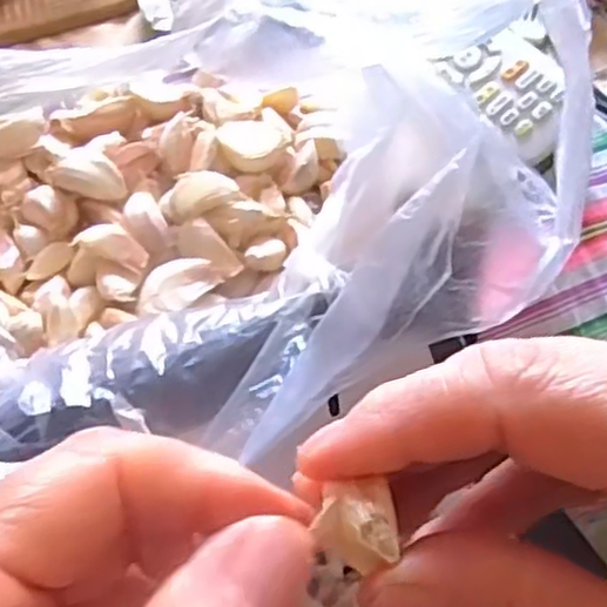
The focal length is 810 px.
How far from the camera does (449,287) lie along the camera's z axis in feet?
0.710

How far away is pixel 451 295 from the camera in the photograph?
216 mm

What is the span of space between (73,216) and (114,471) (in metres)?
0.220

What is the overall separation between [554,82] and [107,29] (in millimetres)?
244

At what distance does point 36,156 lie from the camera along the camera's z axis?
36.3 cm

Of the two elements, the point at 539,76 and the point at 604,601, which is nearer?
the point at 604,601

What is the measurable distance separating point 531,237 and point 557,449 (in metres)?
0.090

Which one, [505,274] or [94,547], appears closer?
[94,547]

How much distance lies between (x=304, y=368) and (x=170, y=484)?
0.252ft

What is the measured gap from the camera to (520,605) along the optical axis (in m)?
0.145

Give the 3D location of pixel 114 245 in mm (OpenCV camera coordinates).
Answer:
(-78, -24, 327)

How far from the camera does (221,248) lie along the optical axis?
0.337 metres

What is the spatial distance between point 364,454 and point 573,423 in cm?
3.8

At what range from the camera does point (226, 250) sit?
1.106ft

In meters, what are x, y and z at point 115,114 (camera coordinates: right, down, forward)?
(-0.087, -0.087, 0.364)

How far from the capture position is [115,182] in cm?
34.2

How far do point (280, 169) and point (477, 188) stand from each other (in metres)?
0.166

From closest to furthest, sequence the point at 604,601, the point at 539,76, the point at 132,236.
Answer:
the point at 604,601, the point at 132,236, the point at 539,76

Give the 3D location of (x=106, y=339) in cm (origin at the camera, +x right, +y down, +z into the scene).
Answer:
(-6.0, 1.1, 24.4)

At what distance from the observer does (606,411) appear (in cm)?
13.2

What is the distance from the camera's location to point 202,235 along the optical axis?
1.104 ft

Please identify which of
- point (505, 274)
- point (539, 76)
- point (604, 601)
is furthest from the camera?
point (539, 76)
